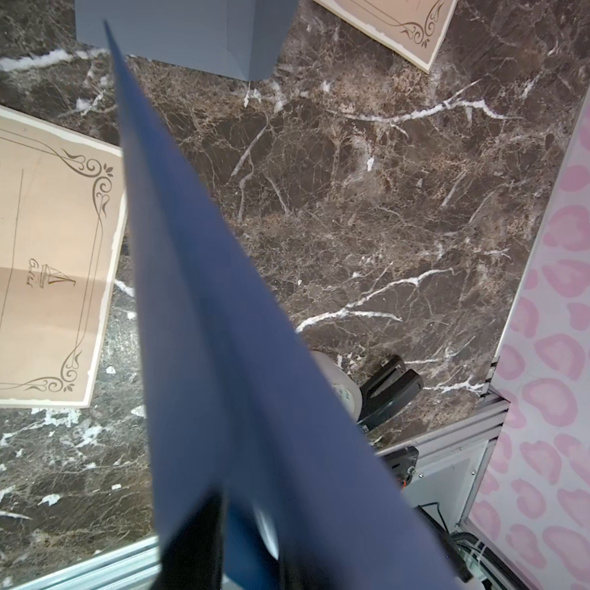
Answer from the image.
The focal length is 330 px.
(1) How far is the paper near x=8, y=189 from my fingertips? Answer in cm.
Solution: About 21.9 cm straight-line.
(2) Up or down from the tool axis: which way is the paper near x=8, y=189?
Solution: Shift up.
